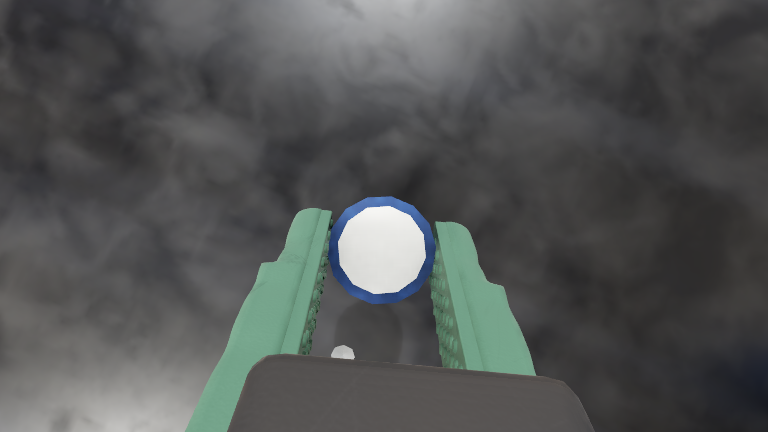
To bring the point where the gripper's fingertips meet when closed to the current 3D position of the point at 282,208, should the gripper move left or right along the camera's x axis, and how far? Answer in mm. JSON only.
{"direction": "left", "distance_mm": 48}

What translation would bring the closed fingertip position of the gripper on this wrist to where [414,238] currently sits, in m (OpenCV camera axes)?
(0.010, -0.001, -0.014)

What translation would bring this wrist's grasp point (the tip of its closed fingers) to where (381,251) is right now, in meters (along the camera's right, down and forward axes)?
(0.000, 0.003, -0.015)

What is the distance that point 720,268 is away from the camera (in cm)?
25.9

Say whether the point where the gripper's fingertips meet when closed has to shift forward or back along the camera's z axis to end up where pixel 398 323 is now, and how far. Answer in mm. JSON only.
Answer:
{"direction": "forward", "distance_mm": 81}

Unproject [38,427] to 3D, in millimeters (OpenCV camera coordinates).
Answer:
(-157, 96, 239)

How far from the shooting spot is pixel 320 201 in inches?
9.96

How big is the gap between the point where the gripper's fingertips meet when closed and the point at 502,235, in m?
0.105

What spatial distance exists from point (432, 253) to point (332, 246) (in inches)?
1.16

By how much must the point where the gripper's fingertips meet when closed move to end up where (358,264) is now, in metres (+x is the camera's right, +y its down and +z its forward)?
(-0.006, 0.007, -0.016)

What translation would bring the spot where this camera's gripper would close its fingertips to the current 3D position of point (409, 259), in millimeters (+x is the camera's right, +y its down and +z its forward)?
(8, 5, -15)

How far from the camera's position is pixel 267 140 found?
0.834 ft

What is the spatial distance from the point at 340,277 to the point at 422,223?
0.029 metres

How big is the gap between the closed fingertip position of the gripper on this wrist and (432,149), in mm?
101

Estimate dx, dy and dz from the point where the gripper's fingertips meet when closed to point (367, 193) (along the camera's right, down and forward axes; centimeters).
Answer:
(-0.7, -1.8, 8.6)

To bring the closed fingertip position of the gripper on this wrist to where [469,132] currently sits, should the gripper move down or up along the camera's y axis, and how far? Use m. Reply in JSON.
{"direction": "up", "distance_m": 0.049}

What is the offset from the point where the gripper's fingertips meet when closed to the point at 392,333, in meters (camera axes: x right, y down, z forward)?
(0.005, 0.048, 0.081)

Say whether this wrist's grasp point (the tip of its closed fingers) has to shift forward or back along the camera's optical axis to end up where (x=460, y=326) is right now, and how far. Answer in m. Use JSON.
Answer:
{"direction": "back", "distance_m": 0.055}

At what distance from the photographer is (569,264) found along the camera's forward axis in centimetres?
25.6

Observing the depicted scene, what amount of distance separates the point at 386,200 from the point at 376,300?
0.029 metres
